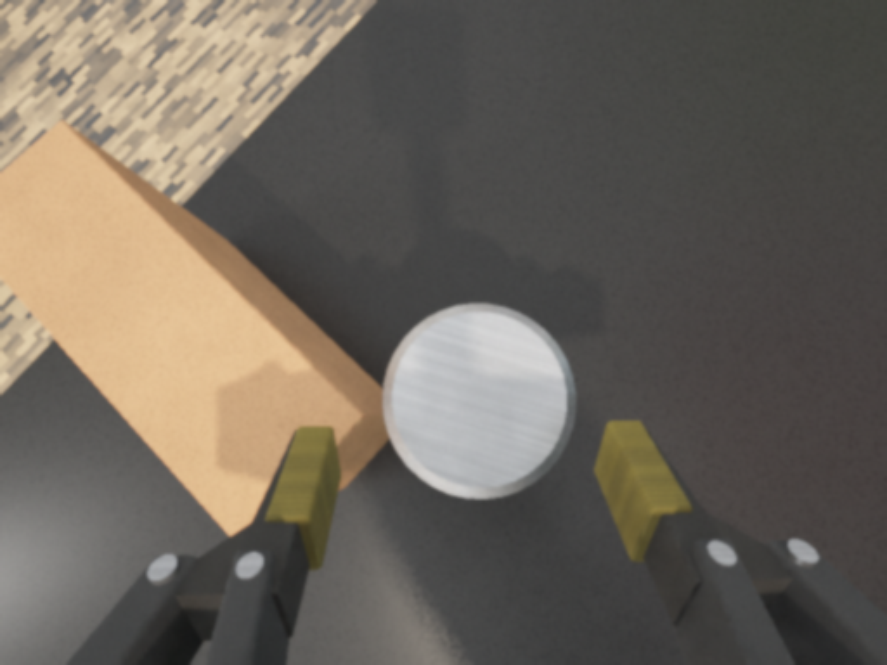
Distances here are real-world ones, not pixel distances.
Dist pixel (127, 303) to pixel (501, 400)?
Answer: About 138mm
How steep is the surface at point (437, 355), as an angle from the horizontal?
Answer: About 0 degrees
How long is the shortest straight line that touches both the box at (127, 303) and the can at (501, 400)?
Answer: About 5mm
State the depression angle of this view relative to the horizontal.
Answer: About 79 degrees
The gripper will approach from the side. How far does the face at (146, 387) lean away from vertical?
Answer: About 90 degrees
